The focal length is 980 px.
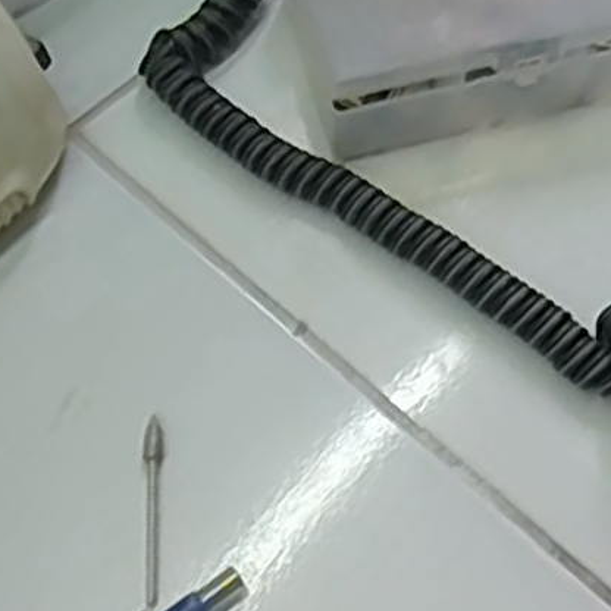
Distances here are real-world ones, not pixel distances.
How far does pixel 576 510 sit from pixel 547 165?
106 mm

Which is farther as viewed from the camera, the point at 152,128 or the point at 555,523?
the point at 152,128

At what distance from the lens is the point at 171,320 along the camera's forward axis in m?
0.28

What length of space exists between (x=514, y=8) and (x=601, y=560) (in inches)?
6.00

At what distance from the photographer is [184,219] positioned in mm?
288

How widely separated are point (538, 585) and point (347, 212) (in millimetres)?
111

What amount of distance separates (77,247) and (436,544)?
0.13m

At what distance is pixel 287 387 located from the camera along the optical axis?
10.52 inches

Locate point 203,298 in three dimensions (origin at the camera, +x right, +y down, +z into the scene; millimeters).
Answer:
(-28, -2, 278)

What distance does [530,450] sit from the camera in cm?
25.4

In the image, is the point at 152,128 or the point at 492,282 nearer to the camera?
the point at 492,282

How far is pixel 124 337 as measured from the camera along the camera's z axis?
0.27m

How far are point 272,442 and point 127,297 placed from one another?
0.191 feet

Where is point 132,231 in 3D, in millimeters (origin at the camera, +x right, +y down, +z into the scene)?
(-50, -22, 287)

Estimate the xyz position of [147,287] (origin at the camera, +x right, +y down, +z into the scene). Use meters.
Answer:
(-0.044, -0.005, 0.279)

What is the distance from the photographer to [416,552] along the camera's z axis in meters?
0.25

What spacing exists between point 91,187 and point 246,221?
4.7cm

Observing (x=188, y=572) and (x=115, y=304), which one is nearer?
(x=188, y=572)

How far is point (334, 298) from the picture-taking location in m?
0.28

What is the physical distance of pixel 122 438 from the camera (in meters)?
0.26

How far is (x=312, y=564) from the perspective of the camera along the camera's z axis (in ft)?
0.81
